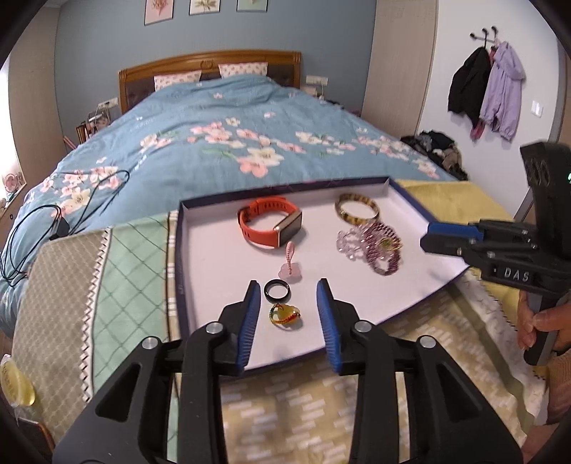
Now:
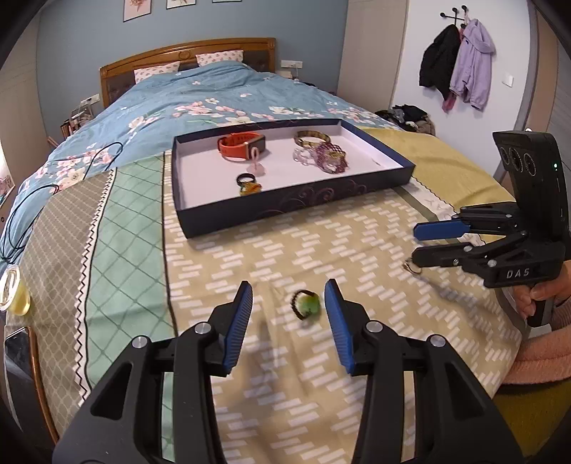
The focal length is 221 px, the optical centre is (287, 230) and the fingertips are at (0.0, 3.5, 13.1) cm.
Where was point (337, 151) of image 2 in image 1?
[390, 237]
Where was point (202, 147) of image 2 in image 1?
[218, 215]
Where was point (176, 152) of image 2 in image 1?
[183, 222]
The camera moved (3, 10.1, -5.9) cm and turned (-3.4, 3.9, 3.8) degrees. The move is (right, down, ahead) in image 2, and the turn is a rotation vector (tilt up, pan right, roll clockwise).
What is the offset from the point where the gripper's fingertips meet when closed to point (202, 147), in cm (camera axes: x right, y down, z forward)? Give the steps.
Same point in image 1: (218, 215)
Lens distortion: too large to triangulate
Estimated depth ≈ 30.0 cm
Right of the camera ≈ -13.0 cm
Down from the camera ≈ -12.5 cm
From the fingertips = (right, down, depth) - fingertips = (-13.0, -12.5, 30.0) - (0.0, 3.5, 13.1) = (-13.0, -16.0, 16.9) cm
Would the fingertips close on that exact spot? no
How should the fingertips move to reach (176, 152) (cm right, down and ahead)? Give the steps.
Same point in image 1: (183, 222)
Lens distortion: too large to triangulate
Estimated depth ≈ 27.2 cm
Right of the camera ≈ -15.9 cm
Down from the camera ≈ -11.1 cm
From the fingertips = (right, down, depth) - fingertips = (-15.9, -11.1, 27.2) - (0.0, 3.5, 13.1) = (-15.9, -14.6, 14.1) cm
Would the fingertips close on that exact spot? no
